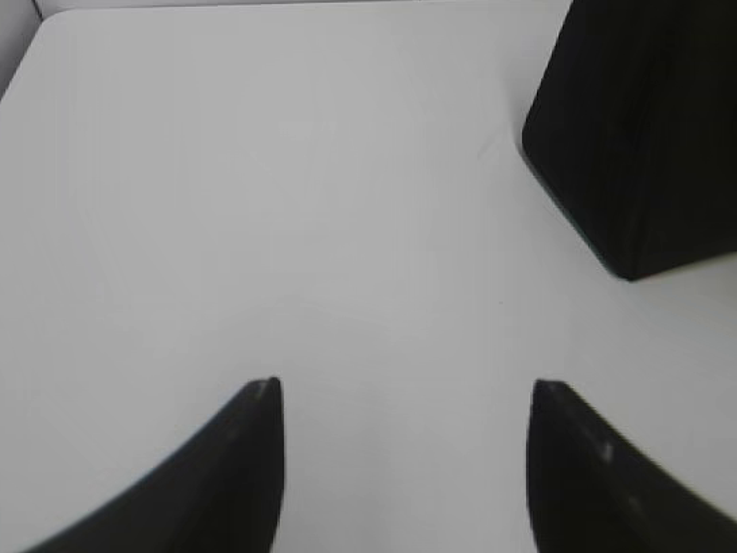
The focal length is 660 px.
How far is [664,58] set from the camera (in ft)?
1.15

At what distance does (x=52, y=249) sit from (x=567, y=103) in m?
0.37

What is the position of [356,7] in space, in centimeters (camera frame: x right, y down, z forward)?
(-1.3, -28.4, 69.4)

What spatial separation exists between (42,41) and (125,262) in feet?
1.04

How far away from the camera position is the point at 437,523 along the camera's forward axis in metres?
0.35

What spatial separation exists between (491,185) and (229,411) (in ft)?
1.44

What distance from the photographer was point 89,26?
0.67 meters

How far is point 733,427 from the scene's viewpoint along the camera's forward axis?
0.39 m

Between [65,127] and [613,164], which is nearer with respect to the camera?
[613,164]

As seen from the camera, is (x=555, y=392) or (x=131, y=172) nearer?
(x=555, y=392)

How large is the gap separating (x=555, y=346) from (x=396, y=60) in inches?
13.39

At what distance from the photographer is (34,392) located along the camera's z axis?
0.40m

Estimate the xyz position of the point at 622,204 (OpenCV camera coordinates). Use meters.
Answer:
(0.163, -0.046, 0.422)

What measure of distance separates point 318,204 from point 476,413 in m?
0.20

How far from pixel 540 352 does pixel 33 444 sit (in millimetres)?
300

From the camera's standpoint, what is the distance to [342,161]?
0.54 m

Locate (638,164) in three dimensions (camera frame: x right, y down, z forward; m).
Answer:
(0.163, -0.068, 0.395)

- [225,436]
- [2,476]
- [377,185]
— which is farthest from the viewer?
[377,185]

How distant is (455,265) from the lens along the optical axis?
1.529 feet

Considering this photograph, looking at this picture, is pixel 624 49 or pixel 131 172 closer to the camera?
pixel 624 49

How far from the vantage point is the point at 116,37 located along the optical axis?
2.144ft

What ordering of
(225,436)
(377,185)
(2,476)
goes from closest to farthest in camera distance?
(225,436), (2,476), (377,185)

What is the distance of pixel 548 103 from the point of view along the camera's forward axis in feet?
1.59
